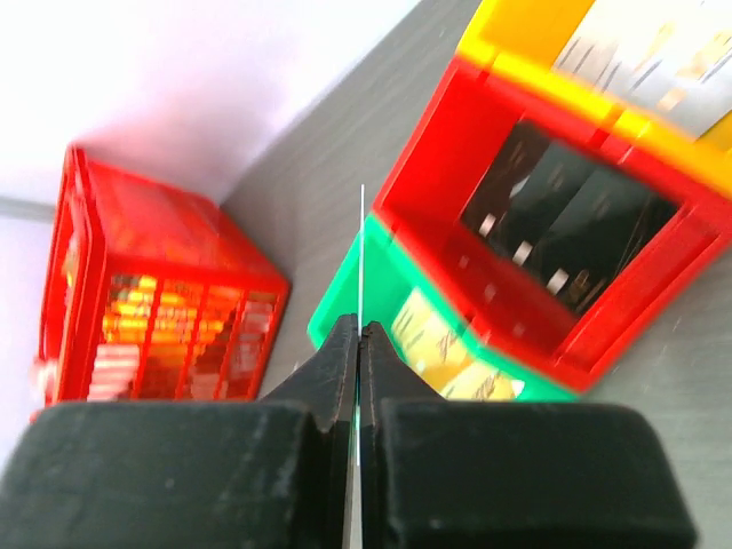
camera to the spot at pixel [4, 176] distance pls
I need it in cm. Round it. Answer in JSON.
=> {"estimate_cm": 76}
What's the distance to the spot at pixel [426, 326] from the camera position, in cm? Round it. Answer in JSON.
=> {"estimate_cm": 37}
Measure the spot at pixel [445, 224] to the spot at pixel [426, 326], straight line. I need it in cm. Round it. Answer in JSON.
=> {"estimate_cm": 8}
Is the spot at pixel [445, 224] less than 27 centimeters out from the lens? Answer in JSON.
=> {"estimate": false}
Find the depth of the spot at pixel [240, 134]. I need it in cm. Round it. Answer in JSON.
=> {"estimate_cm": 69}
Could you check if the spot at pixel [700, 515] is closer to the camera than 10 centimeters? Answer in JSON.
=> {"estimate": false}
distance from the spot at pixel [4, 176] to the spot at pixel [435, 82], in cm? Round it. Answer in JSON.
=> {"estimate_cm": 77}
Please tell me the depth of the spot at pixel [533, 24] as seen from the camera. I need it in cm. Round it. Answer in JSON.
=> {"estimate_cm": 28}
